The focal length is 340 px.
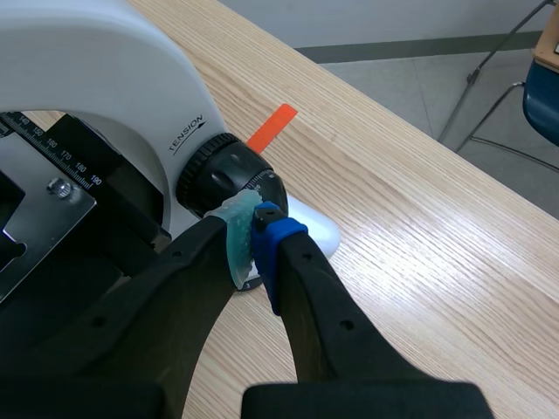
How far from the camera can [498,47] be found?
1.37 meters

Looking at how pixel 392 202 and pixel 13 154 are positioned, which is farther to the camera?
pixel 392 202

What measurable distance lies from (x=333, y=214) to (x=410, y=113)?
3.791 ft

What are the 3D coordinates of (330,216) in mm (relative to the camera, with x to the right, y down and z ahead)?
(47, 10, 355)

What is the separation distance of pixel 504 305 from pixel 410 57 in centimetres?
136.9

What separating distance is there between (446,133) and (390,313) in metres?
1.20

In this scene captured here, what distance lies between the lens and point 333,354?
0.06 meters

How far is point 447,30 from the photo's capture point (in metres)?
1.33

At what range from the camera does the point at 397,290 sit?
0.33m

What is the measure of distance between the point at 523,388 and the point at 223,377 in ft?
0.89

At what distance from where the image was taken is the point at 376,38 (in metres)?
1.32

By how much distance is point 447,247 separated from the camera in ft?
1.13

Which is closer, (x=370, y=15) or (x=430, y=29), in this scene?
(x=370, y=15)

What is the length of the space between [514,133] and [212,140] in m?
1.45

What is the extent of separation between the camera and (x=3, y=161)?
0.493 feet

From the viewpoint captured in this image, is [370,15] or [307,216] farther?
[370,15]

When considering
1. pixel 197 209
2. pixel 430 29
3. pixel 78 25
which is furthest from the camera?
pixel 430 29

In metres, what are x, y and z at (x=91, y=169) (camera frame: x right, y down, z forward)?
(-0.091, -0.018, 0.158)

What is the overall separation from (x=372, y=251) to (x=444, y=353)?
0.11 m

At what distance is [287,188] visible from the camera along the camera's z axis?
36.5 cm

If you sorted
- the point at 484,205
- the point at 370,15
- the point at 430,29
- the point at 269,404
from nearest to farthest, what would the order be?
the point at 269,404
the point at 484,205
the point at 370,15
the point at 430,29

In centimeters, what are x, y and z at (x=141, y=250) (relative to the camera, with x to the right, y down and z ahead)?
(-6.2, 1.9, 14.7)

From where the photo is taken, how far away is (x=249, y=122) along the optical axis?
1.278ft
